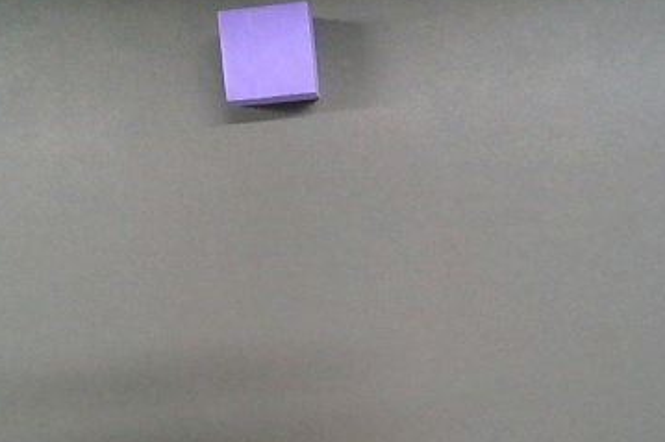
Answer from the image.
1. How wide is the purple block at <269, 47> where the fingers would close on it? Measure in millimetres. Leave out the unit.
63
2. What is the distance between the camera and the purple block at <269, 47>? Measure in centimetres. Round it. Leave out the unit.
49
